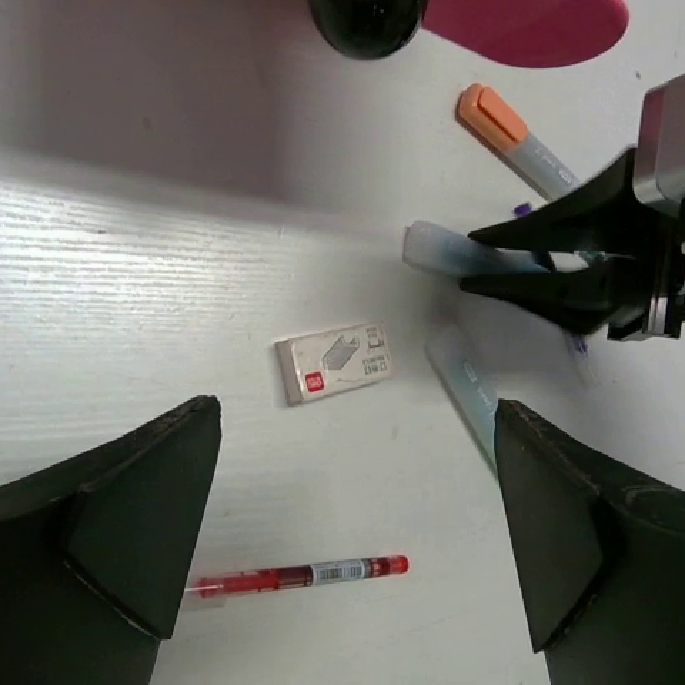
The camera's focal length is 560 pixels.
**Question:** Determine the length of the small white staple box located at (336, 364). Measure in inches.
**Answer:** 2.2

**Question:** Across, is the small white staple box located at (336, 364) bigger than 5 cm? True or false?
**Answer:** False.

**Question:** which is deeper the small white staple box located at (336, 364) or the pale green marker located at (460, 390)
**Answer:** pale green marker

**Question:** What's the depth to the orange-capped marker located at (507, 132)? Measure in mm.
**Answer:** 345

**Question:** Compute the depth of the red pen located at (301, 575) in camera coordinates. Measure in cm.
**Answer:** 26.4

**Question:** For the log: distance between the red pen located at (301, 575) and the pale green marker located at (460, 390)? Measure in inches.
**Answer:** 5.3

